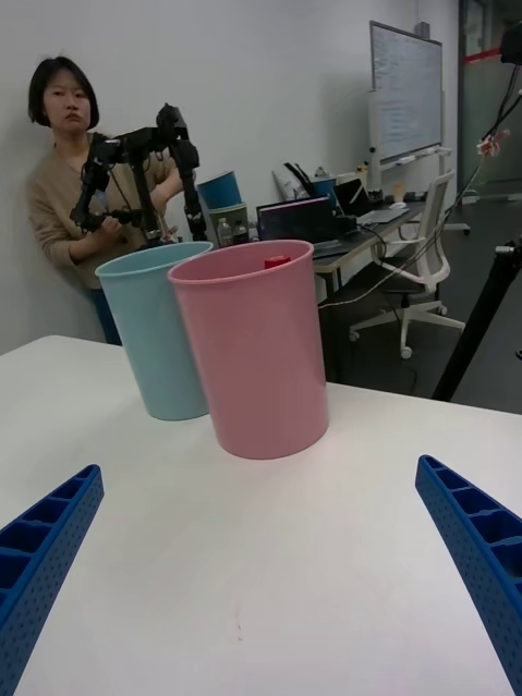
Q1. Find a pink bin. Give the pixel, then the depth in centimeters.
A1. x=258, y=345, 43.4 centimetres

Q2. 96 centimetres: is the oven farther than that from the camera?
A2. not found

